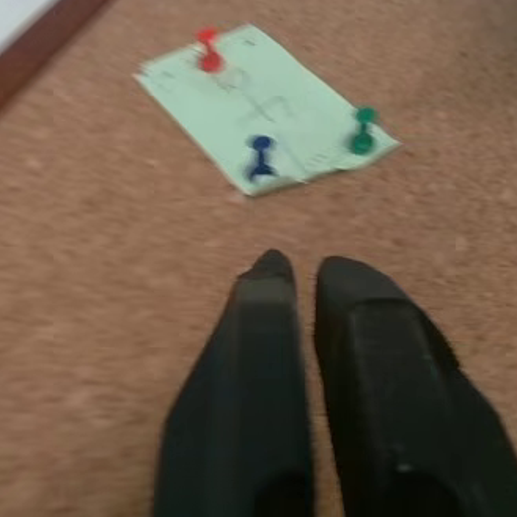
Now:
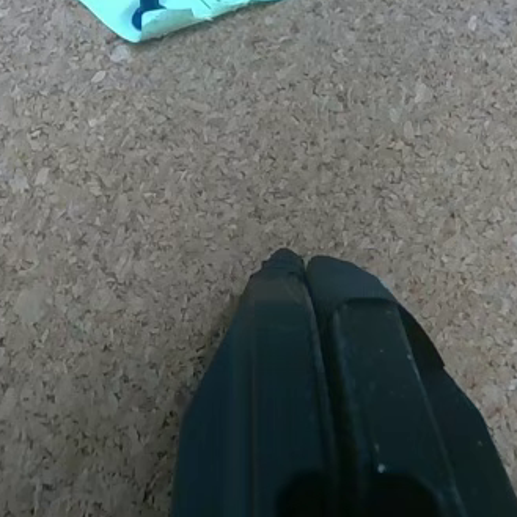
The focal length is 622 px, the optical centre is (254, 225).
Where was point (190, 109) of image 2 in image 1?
[284, 241]
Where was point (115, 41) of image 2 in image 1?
[233, 188]
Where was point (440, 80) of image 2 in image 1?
[477, 235]
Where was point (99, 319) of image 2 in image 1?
hidden
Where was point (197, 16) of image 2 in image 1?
[294, 175]
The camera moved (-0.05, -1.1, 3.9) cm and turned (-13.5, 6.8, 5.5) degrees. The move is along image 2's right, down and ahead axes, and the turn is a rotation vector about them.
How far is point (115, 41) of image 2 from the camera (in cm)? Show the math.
Same point in image 1: (233, 188)
Lens distortion: small
Without the rotation = (233, 188) rotated by (13.5, -6.8, -5.5) degrees = (145, 41)
Shift in x = 145 - 115 = 30 px
Pixels from centre = 145 - 254 = -109 px
Depth = (focal length * move right - pixels from centre * move ahead) / shift = (622 * (-0.05) - (-109) * 3.9) / 30 = (-31.1 - (-425.1)) / 30 = 394 / 30 = 13.1 cm
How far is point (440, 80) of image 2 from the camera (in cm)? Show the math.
Same point in image 1: (477, 235)
Lens distortion: small
Without the rotation = (477, 235) rotated by (13.5, -6.8, -5.5) degrees = (394, 70)
Shift in x = 394 - 440 = -46 px
Pixels from centre = 394 - 254 = 140 px
Depth = (focal length * move right - pixels from centre * move ahead) / shift = (622 * (-0.05) - 140 * 3.9) / (-46) = (-31.1 - 546) / (-46) = -577.1 / (-46) = 12.5 cm
